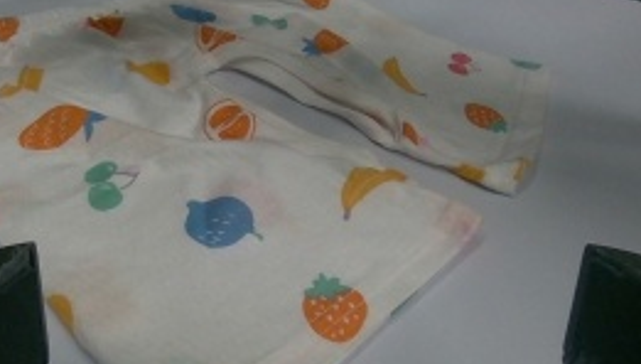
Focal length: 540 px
[request] Do you think point (620, 28) or the stitched leg hem at pixel (315, 362) is closer to the camera?
a) the stitched leg hem at pixel (315, 362) b) point (620, 28)
[reply] a)
[request] How far is point (551, 217) located from the stitched leg hem at pixel (315, 362)?
a) 82 mm b) 146 mm
[reply] b)
[request] Tell me how far into the scene point (165, 286) sits, measured from the camera.
a) 185 mm b) 400 mm c) 86 mm d) 40 mm
[reply] a)
[request] What's the depth to point (256, 18)?
a) 375 mm b) 921 mm c) 1444 mm d) 587 mm
[reply] a)
[request] So how far away from us is point (590, 222) in this picture?
a) 428 mm b) 264 mm
[reply] b)
